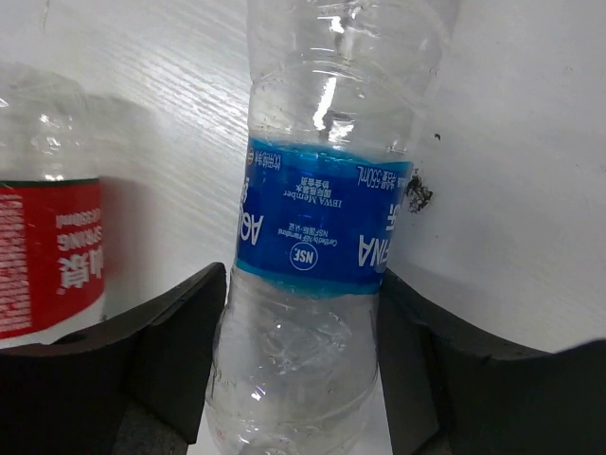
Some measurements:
**Question:** I want to know how far point column 169, row 152 is from the camera.
**Answer:** approximately 166 mm

**Question:** Tell me the distance from the viewpoint to point column 234, row 313.
**Answer:** approximately 127 mm

**Question:** What depth would a depth sensor at the camera report for point column 202, row 28?
**Answer:** approximately 156 mm

**Question:** Ranking point column 88, row 134 and point column 73, row 257 by distance from the camera, which comes out farther?
**Answer:** point column 88, row 134

**Question:** What is the distance between the camera and point column 454, row 160?
**Answer:** approximately 156 mm

